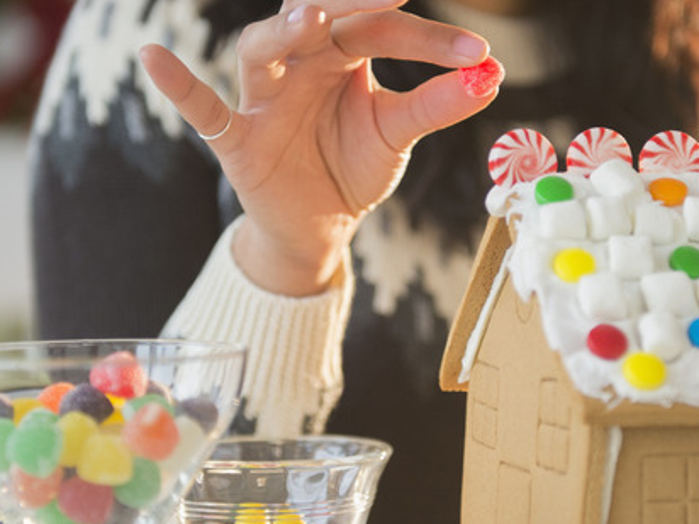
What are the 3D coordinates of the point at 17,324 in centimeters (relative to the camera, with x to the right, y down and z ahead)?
(-77, 15, 317)

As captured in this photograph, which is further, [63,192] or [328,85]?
[63,192]

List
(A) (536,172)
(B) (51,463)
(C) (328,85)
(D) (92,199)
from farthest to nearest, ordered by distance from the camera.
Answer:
(D) (92,199) > (C) (328,85) > (A) (536,172) > (B) (51,463)

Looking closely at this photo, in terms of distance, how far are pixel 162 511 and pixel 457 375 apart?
0.22 m

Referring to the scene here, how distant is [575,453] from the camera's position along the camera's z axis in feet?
1.97

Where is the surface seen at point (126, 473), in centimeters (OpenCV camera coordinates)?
(-9, 9, 57)

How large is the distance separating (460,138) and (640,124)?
214 mm

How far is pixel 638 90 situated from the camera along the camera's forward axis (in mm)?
1394

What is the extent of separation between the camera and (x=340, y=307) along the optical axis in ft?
3.29

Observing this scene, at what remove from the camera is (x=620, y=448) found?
60 centimetres

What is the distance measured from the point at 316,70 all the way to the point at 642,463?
0.32m

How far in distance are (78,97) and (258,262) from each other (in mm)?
334

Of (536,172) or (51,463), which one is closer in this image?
(51,463)

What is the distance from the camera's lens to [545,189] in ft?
2.11

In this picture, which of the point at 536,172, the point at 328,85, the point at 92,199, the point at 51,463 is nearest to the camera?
the point at 51,463

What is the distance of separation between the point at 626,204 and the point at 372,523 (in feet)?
2.36

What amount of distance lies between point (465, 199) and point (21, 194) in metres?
2.56

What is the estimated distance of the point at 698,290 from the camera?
2.01ft

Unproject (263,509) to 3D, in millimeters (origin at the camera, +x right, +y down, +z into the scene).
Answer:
(-46, 134, 735)

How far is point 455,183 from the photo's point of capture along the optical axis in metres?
1.29

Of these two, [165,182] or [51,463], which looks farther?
[165,182]

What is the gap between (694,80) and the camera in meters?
1.44

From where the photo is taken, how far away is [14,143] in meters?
3.63
